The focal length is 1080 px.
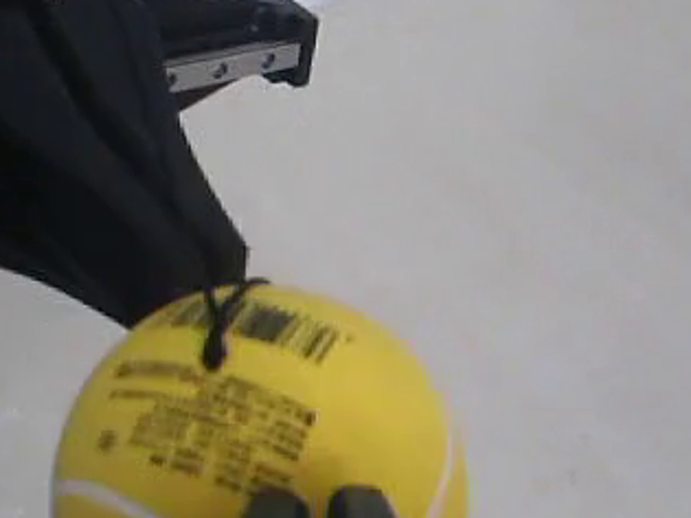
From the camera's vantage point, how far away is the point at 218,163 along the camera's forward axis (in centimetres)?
77.1

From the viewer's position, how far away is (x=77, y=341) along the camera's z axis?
612 millimetres

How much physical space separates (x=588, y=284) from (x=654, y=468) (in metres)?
0.14

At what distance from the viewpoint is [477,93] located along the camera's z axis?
2.621 feet

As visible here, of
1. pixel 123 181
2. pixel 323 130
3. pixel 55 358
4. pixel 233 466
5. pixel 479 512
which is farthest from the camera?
pixel 323 130

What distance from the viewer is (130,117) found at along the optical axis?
0.20 meters

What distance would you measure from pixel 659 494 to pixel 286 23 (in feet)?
0.90

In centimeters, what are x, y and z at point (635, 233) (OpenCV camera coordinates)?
(16.3, -1.4, 61.2)

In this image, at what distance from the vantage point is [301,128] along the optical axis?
79.8 cm

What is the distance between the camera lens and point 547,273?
59.5 centimetres

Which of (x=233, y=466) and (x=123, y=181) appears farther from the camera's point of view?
(x=123, y=181)

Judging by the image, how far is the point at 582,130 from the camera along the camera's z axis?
0.72 meters

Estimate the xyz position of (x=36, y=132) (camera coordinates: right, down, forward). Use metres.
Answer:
(-0.058, -0.024, 0.201)

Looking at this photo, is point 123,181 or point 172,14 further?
point 172,14

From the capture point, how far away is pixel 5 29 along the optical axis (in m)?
0.21

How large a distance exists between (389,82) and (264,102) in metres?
0.10

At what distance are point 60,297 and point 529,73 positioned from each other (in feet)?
1.26

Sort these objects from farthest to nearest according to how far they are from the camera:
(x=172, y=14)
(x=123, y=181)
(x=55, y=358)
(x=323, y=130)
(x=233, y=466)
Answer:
(x=323, y=130), (x=55, y=358), (x=172, y=14), (x=123, y=181), (x=233, y=466)

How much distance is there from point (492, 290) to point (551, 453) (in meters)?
0.13

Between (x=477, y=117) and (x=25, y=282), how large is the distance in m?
0.33

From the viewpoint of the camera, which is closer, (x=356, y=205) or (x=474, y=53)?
(x=356, y=205)

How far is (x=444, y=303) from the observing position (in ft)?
1.92

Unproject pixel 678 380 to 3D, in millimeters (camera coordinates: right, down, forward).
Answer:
(155, 57, 506)
